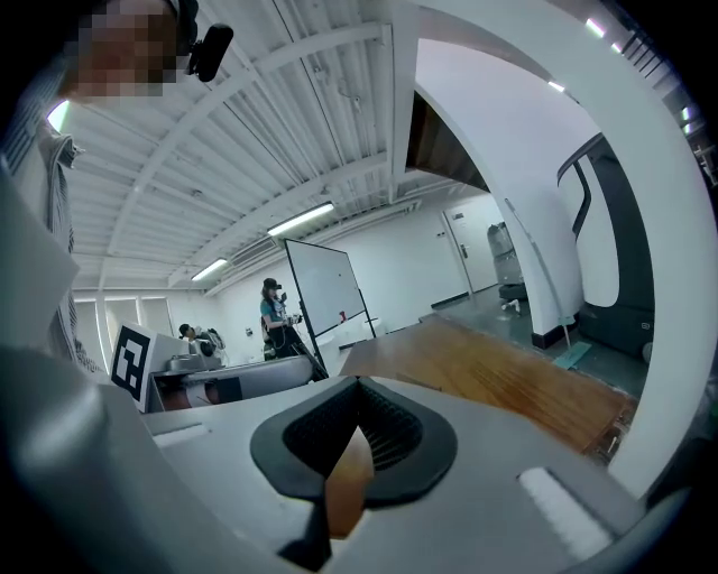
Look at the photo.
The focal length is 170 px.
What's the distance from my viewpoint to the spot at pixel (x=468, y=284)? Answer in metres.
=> approx. 3.16 meters
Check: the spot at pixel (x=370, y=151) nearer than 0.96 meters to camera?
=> no
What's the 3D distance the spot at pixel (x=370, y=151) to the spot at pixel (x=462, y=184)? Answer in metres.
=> approx. 2.29 meters
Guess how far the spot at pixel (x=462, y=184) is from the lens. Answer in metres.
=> approx. 2.95 meters
